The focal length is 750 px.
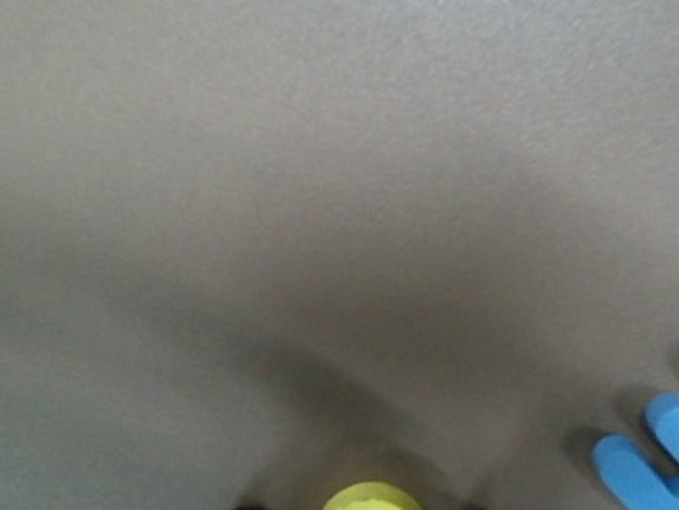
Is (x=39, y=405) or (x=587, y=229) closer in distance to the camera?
(x=587, y=229)

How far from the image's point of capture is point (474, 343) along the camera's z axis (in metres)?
0.144

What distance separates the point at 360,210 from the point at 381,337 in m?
0.025

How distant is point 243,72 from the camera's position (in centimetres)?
13.7

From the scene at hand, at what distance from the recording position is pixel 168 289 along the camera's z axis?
5.82 inches

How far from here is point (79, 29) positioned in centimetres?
13.8

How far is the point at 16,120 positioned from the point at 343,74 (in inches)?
2.42

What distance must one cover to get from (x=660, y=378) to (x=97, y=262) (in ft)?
0.367

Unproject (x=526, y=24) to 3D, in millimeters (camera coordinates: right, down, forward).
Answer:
(33, -41, 129)

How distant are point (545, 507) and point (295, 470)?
52mm

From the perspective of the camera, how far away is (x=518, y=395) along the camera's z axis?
0.475ft

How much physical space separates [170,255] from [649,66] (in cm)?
9.5

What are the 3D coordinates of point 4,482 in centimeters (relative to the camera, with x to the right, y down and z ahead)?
(-7.0, 4.8, 16.1)

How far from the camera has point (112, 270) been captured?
0.486ft

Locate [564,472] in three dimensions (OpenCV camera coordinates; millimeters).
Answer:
(46, 44, 148)

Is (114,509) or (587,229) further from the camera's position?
(114,509)

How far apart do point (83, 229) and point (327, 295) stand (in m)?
0.048

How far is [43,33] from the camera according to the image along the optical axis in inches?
5.48

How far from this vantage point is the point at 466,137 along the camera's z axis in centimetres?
13.5

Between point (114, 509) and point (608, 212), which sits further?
point (114, 509)

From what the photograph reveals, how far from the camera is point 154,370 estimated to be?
0.152 metres
